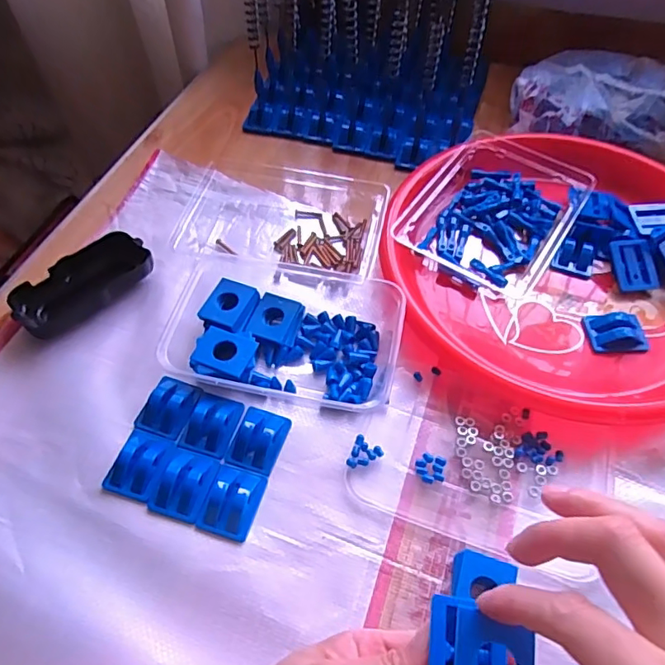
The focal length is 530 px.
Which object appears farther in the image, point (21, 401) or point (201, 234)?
point (201, 234)

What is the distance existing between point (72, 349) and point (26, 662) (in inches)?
8.44

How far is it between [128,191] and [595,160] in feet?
1.508

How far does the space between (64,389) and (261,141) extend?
335 mm

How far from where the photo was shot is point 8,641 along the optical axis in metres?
0.303

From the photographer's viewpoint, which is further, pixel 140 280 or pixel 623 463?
pixel 140 280

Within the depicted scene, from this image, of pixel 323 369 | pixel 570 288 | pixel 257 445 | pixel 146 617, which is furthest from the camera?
pixel 570 288

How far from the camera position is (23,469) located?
1.181 ft

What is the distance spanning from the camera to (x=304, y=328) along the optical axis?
42.0 centimetres

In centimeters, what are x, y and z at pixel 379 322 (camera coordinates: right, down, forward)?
(3.8, -0.8, 42.7)

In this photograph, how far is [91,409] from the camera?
0.389 m

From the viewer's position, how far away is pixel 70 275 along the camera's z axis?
1.450 ft

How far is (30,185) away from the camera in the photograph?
1071 millimetres

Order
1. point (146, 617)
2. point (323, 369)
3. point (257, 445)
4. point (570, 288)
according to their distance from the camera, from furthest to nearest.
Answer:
point (570, 288) > point (323, 369) > point (257, 445) > point (146, 617)

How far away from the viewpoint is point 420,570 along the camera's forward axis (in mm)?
324

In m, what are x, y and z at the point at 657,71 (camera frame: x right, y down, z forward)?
(0.331, -0.267, 0.539)

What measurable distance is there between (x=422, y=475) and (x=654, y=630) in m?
0.187

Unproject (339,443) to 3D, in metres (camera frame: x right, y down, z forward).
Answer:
(0.005, 0.079, 0.374)

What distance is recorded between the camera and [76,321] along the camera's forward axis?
429 mm

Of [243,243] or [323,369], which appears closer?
[323,369]

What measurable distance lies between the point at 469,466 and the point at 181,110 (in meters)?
0.506

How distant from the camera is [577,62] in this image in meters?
0.559

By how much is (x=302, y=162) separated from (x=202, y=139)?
11.5 centimetres
